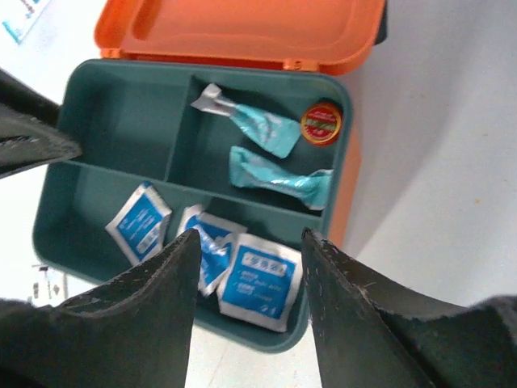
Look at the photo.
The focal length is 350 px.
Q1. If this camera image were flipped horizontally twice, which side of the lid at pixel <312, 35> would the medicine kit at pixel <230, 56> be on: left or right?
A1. left

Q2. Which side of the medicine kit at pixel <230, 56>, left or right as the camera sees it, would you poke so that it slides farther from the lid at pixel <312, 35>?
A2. right

